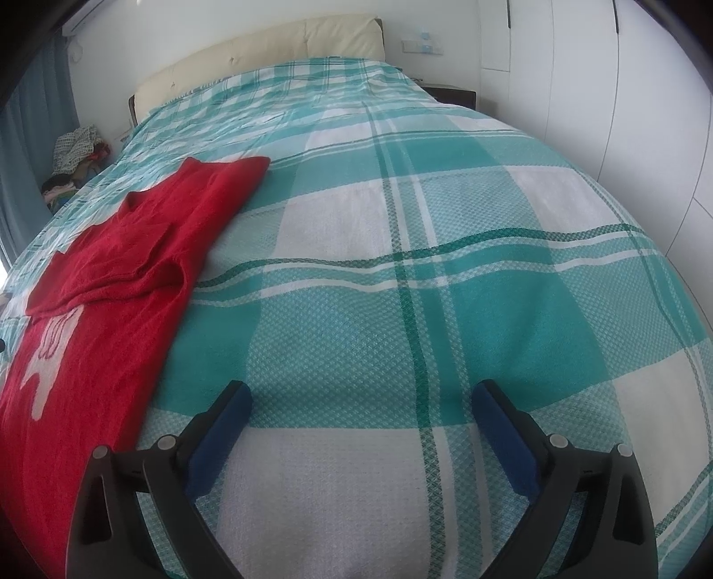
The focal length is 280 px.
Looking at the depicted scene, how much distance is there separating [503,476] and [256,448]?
92 millimetres

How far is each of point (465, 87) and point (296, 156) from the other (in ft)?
5.845

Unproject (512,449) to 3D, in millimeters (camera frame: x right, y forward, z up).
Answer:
(47, 67, -44)

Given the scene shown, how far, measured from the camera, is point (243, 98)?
0.921 metres

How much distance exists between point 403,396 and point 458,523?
53mm

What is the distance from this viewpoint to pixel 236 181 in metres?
0.207

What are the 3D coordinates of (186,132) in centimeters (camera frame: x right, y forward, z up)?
(-71.6, 79.2, 72.1)

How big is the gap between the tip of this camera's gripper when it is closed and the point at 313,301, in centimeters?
4.7

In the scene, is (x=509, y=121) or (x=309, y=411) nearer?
(x=309, y=411)

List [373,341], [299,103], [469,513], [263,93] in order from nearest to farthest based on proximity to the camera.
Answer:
1. [469,513]
2. [373,341]
3. [299,103]
4. [263,93]

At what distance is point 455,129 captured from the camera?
0.237 m

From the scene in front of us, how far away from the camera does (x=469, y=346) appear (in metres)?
0.110

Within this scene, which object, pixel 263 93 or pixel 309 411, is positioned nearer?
pixel 309 411

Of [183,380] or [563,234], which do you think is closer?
[183,380]

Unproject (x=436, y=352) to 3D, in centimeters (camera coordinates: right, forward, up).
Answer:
(3.2, 11.0, -1.9)

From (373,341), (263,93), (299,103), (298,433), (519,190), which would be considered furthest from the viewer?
(263,93)

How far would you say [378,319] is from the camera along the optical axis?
125 millimetres

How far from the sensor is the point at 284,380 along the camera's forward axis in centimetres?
10.9

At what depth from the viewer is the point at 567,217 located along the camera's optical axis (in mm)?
140

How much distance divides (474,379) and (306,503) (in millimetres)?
79

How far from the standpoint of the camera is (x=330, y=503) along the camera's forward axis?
75 millimetres

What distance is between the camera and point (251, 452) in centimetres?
8.9

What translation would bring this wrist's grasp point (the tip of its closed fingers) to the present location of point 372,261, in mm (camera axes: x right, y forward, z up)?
(6, 21, 62)

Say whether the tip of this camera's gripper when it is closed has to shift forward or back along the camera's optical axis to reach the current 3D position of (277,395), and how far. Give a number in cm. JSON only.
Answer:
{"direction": "back", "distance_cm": 2.5}

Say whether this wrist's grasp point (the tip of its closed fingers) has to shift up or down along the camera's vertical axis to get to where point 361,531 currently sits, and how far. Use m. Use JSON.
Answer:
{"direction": "down", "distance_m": 0.037}

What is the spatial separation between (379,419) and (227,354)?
7.7cm

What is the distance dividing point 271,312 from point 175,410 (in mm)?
69
